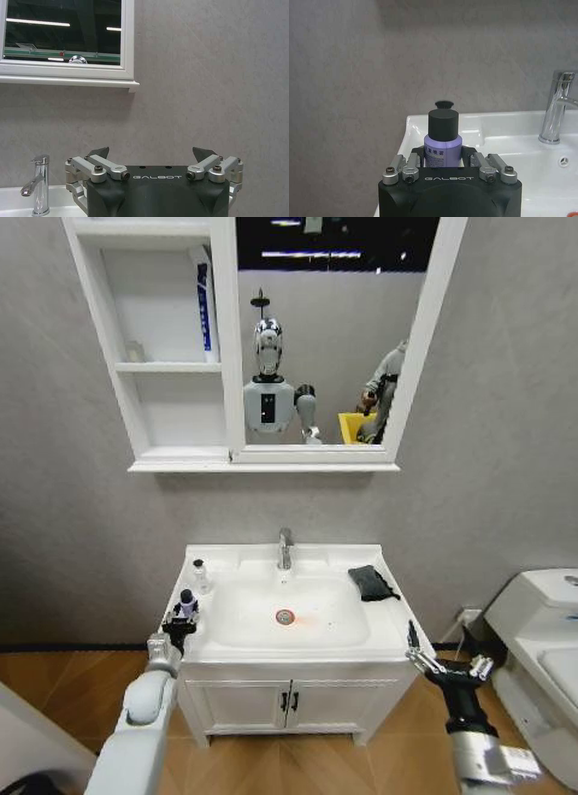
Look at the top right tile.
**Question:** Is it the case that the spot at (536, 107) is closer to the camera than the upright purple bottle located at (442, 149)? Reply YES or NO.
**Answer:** NO

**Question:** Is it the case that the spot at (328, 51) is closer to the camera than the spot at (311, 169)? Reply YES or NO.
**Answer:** YES

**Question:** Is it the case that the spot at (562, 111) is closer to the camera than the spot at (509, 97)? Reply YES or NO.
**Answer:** YES

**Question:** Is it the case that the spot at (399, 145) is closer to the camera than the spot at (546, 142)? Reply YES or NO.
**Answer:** NO

